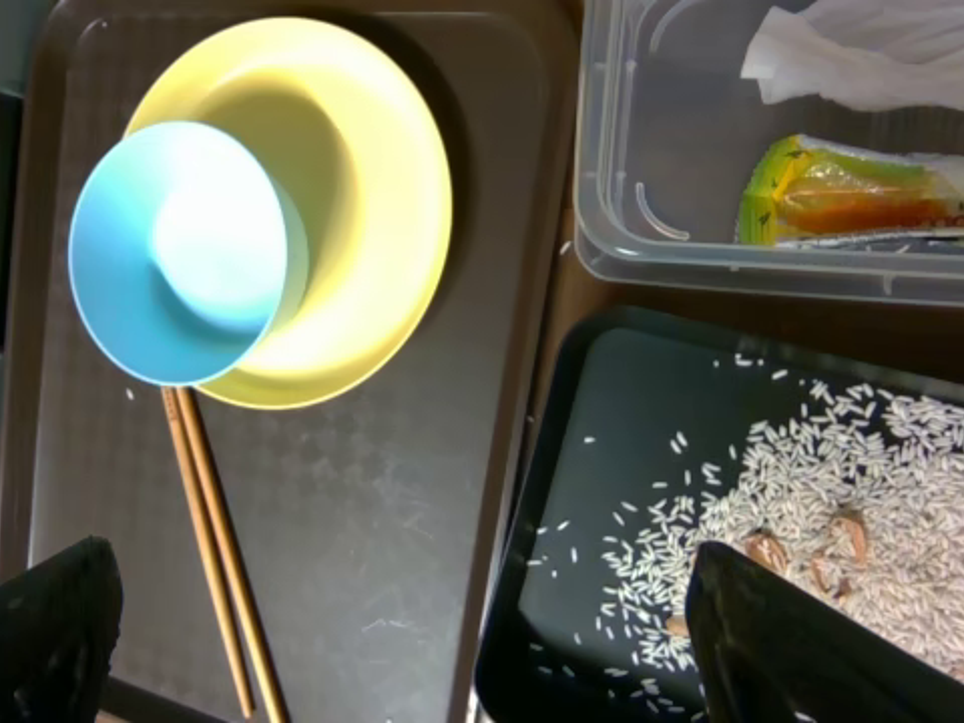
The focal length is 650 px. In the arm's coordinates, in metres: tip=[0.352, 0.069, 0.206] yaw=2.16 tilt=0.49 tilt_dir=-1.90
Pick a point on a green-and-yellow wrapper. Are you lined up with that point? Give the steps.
Green-and-yellow wrapper: at (894, 197)
Going straight down, the gripper lands at: (539, 417)
Gap right in the image ~ 0.125 m
Gap up in the image ~ 0.087 m
Image right, in the arm's axes = (cos(yaw), sin(yaw)) = (cos(2.16), sin(2.16)) = (-0.556, 0.831)
Image up, in the arm's axes = (-sin(yaw), cos(yaw)) = (-0.831, -0.556)
Move = gap right * image right + gap up * image up = 0.125 * (-0.556, 0.831) + 0.087 * (-0.831, -0.556) = (-0.142, 0.056) m
Goal = tip + move = (0.352, 0.069) + (-0.142, 0.056) = (0.210, 0.125) m
Distance to move = sqrt((-0.142)**2 + 0.056**2) = 0.153 m
Lined up (within 0.02 m)? 0.153 >= 0.02, so no
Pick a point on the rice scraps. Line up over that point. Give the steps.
Rice scraps: at (884, 501)
Going straight down, the gripper lands at: (539, 417)
Gap right in the image ~ 0.134 m
Gap up in the image ~ -0.027 m
Image right, in the arm's axes = (cos(yaw), sin(yaw)) = (cos(2.16), sin(2.16)) = (-0.556, 0.831)
Image up, in the arm's axes = (-sin(yaw), cos(yaw)) = (-0.831, -0.556)
Move = gap right * image right + gap up * image up = 0.134 * (-0.556, 0.831) + (-0.027) * (-0.831, -0.556) = (-0.052, 0.126) m
Goal = tip + move = (0.352, 0.069) + (-0.052, 0.126) = (0.300, 0.195) m
Distance to move = sqrt((-0.052)**2 + 0.126**2) = 0.136 m
Lined up already (within 0.02 m)? 0.136 >= 0.02, so no
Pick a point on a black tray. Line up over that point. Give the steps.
Black tray: at (631, 402)
Going straight down, the gripper lands at: (539, 417)
Gap right in the image ~ 0.039 m
Gap up in the image ~ 0.008 m
Image right, in the arm's axes = (cos(yaw), sin(yaw)) = (cos(2.16), sin(2.16)) = (-0.556, 0.831)
Image up, in the arm's axes = (-sin(yaw), cos(yaw)) = (-0.831, -0.556)
Move = gap right * image right + gap up * image up = 0.039 * (-0.556, 0.831) + 0.008 * (-0.831, -0.556) = (-0.028, 0.028) m
Goal = tip + move = (0.352, 0.069) + (-0.028, 0.028) = (0.324, 0.097) m
Distance to move = sqrt((-0.028)**2 + 0.028**2) = 0.040 m
Lined up already (within 0.02 m)? 0.040 >= 0.02, so no
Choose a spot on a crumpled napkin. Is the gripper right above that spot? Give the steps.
Crumpled napkin: at (904, 49)
Going straight down, the gripper lands at: (539, 417)
Gap right in the image ~ 0.126 m
Gap up in the image ~ 0.140 m
Image right, in the arm's axes = (cos(yaw), sin(yaw)) = (cos(2.16), sin(2.16)) = (-0.556, 0.831)
Image up, in the arm's axes = (-sin(yaw), cos(yaw)) = (-0.831, -0.556)
Move = gap right * image right + gap up * image up = 0.126 * (-0.556, 0.831) + 0.140 * (-0.831, -0.556) = (-0.186, 0.027) m
Goal = tip + move = (0.352, 0.069) + (-0.186, 0.027) = (0.166, 0.096) m
Distance to move = sqrt((-0.186)**2 + 0.027**2) = 0.188 m
Lined up (within 0.02 m)? 0.188 >= 0.02, so no
